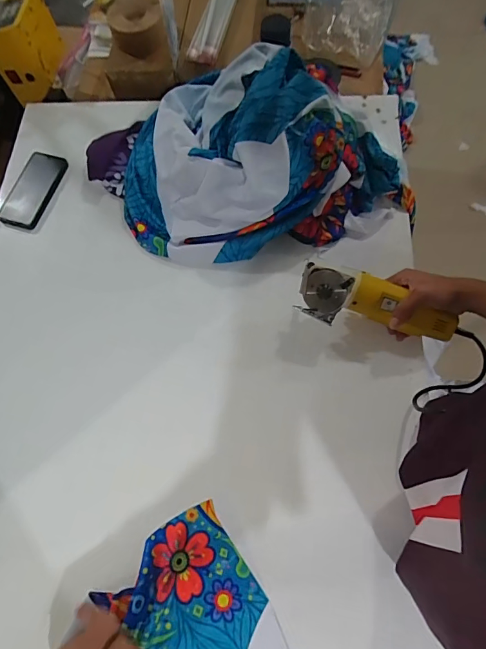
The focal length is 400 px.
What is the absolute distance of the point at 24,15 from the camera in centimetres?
81.6

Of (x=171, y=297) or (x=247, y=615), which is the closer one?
(x=247, y=615)

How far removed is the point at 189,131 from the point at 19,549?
697mm

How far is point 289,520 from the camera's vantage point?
0.577 meters

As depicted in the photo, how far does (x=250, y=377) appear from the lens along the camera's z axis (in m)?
0.656

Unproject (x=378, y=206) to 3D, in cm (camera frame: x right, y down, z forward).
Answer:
(23.9, -20.9, 69.9)

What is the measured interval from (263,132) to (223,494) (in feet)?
1.781

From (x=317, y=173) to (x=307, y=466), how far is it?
45.4 centimetres

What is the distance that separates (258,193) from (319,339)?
0.824 feet

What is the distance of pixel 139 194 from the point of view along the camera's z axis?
728mm

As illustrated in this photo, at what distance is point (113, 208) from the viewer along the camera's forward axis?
76.1 centimetres

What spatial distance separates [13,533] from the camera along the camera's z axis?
0.581m

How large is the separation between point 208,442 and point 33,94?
89.6 cm

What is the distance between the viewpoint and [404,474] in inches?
20.30

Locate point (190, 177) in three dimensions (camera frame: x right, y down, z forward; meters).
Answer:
(-0.086, -0.240, 0.645)

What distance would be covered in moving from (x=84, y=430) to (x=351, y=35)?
107.0 cm

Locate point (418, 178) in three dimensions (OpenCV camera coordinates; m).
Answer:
(0.730, -0.607, 1.645)

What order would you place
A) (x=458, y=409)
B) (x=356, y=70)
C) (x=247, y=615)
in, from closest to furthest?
(x=458, y=409) → (x=247, y=615) → (x=356, y=70)

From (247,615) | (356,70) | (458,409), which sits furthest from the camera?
(356,70)

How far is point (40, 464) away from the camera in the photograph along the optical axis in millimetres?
619

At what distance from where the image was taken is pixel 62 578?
552 millimetres

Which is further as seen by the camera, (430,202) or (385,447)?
(430,202)

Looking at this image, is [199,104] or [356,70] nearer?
[199,104]
